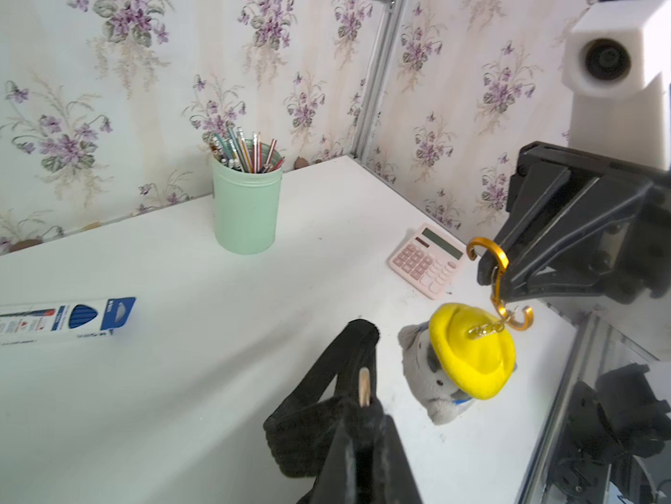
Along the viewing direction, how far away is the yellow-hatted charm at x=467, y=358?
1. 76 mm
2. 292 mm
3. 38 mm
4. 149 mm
4
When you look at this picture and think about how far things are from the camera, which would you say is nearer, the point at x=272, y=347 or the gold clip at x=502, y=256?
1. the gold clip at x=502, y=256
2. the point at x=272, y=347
1
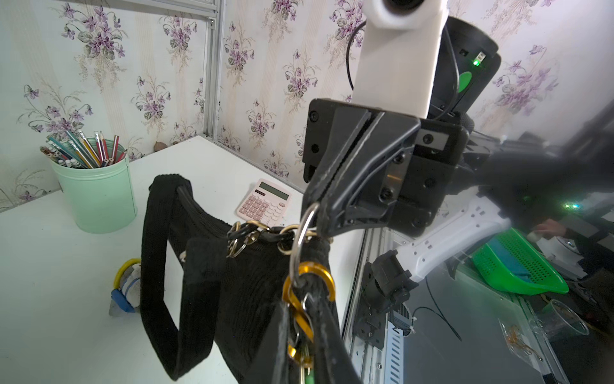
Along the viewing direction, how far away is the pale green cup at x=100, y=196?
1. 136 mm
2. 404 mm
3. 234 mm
2
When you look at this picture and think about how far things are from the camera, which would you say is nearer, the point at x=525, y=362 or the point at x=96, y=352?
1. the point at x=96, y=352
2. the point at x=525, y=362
1
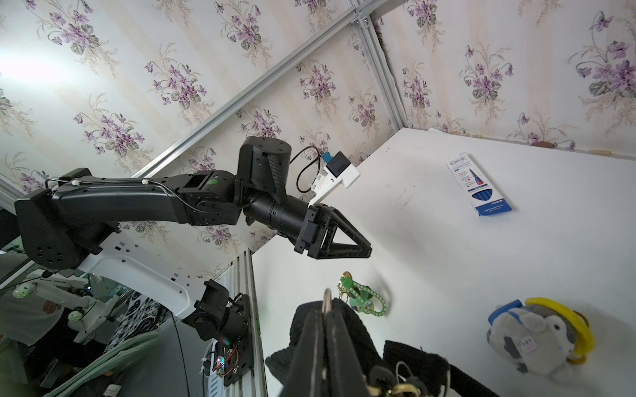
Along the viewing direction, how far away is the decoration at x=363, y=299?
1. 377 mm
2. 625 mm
1
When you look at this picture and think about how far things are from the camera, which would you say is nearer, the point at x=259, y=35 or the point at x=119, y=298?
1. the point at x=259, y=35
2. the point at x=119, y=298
1
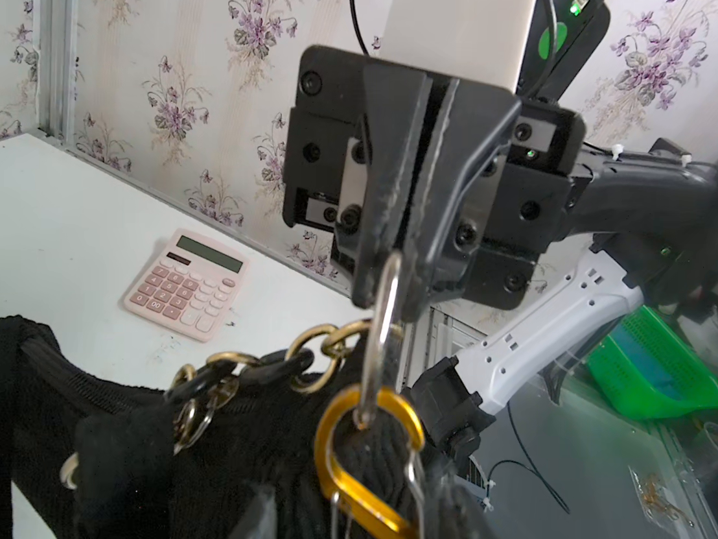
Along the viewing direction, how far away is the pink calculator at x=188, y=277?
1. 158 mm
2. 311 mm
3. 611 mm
3
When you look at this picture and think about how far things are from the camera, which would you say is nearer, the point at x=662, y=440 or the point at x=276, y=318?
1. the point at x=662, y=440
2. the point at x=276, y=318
2
